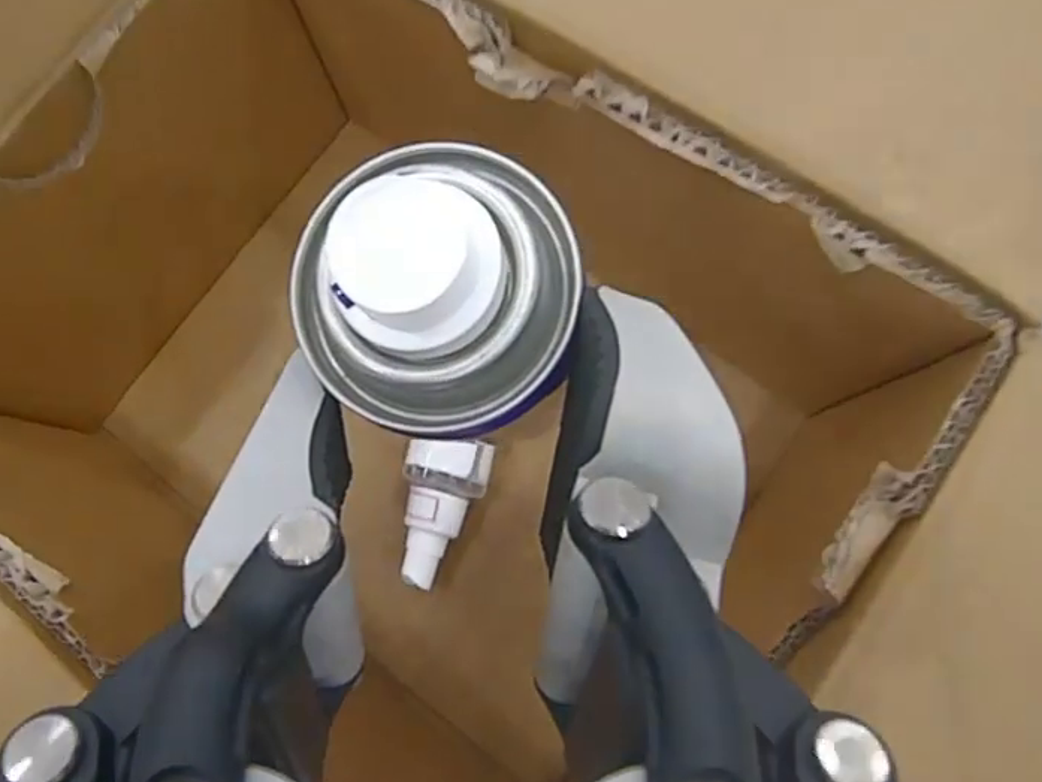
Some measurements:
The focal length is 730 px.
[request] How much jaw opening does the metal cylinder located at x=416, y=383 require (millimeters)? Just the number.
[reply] 42
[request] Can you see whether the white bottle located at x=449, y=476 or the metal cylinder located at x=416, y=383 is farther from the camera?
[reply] white bottle
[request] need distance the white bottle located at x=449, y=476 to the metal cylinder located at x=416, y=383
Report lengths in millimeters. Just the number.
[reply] 226
